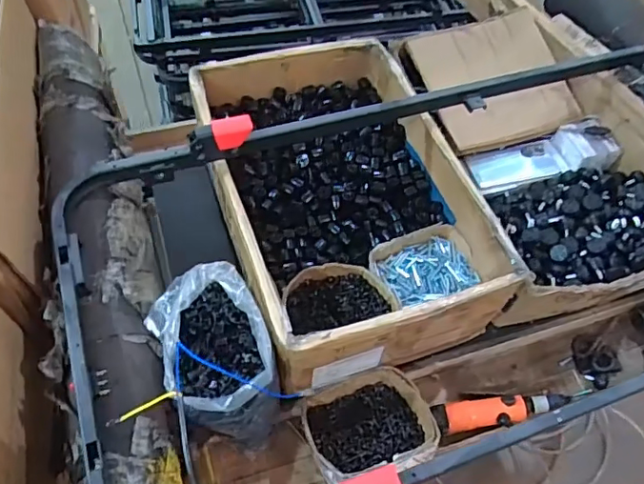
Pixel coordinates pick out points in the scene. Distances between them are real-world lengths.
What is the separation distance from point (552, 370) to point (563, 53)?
58.7 cm

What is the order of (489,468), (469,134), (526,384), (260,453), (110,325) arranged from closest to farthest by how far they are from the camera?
(110,325) < (260,453) < (526,384) < (469,134) < (489,468)

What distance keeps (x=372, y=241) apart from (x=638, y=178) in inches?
18.81

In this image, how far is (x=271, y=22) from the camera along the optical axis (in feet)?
6.58

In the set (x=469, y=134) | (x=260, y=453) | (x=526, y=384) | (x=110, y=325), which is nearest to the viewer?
(x=110, y=325)

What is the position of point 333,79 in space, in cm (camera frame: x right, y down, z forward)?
(2.2, -30.2, 100.5)

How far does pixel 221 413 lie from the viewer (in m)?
0.61

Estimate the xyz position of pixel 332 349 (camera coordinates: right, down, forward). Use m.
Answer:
(0.012, 0.133, 0.670)

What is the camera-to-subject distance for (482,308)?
728 millimetres

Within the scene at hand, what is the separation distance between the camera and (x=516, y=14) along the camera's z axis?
1062 millimetres

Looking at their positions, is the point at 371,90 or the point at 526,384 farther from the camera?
the point at 371,90

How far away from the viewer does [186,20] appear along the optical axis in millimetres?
1899

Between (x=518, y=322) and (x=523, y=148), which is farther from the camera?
(x=523, y=148)

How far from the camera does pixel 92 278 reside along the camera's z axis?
648mm

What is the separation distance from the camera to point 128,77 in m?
2.02

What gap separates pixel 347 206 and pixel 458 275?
8.55 inches

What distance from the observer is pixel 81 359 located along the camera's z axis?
0.56m

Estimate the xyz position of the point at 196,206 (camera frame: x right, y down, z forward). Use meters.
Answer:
(-0.229, -0.065, 0.987)

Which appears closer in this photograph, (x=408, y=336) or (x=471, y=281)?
(x=408, y=336)

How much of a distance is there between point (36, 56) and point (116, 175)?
326 millimetres

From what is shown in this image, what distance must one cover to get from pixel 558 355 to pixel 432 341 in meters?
0.27

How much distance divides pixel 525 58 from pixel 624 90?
18.2cm

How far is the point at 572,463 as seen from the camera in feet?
4.96
